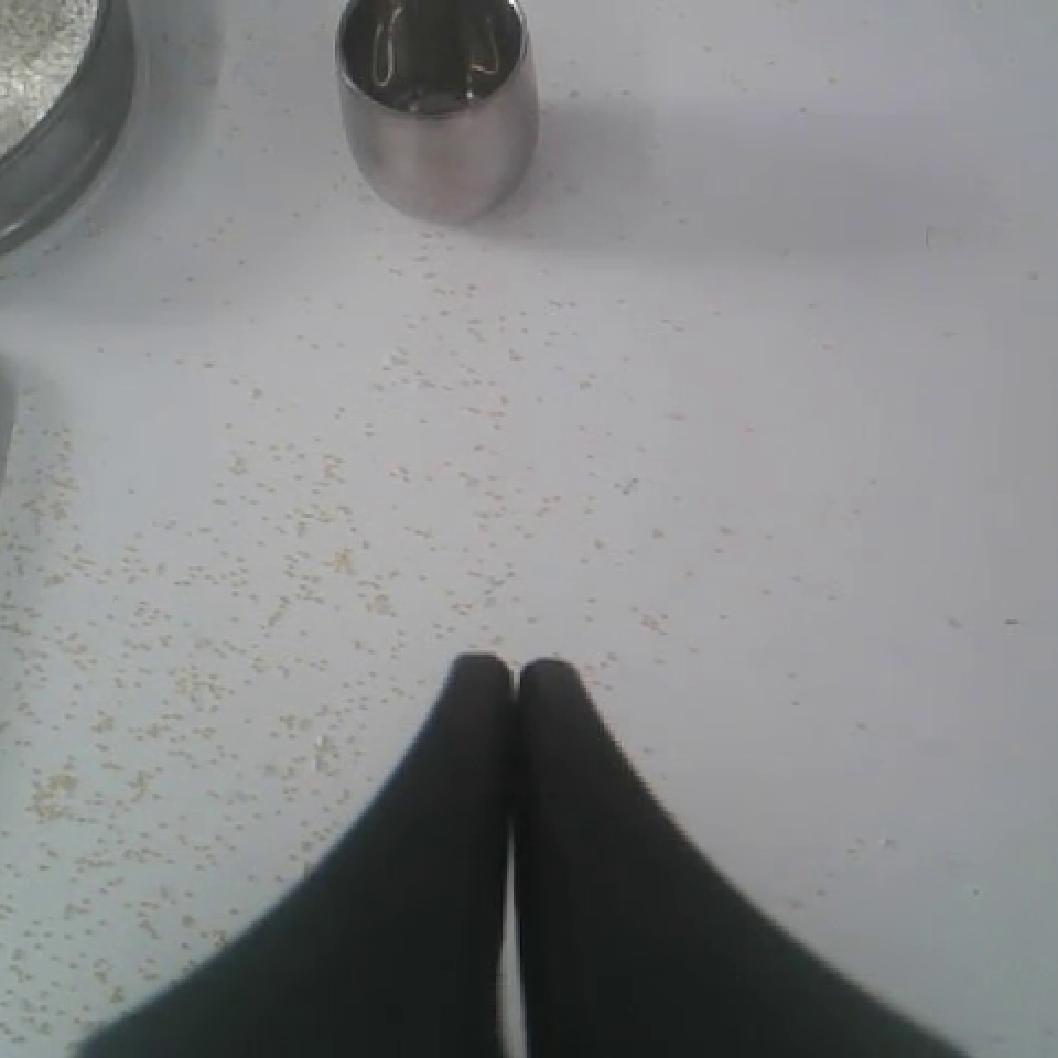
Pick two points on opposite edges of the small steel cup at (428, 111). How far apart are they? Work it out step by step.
Real span ~ 7.5 cm
Endpoints: (342, 111), (538, 111)
Span in pixels = 538 - 342 = 196 px
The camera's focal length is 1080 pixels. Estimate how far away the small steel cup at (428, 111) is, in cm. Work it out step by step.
Distance from the camera = focal length * real span / span in pixels = 1080 * 7.5 / 196 = 41.3 cm
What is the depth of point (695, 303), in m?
0.44
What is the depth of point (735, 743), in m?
0.38
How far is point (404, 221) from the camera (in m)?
0.46
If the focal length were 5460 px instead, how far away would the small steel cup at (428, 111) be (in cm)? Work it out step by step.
Distance from the camera = focal length * real span / span in pixels = 5460 * 7.5 / 196 = 208.9 cm
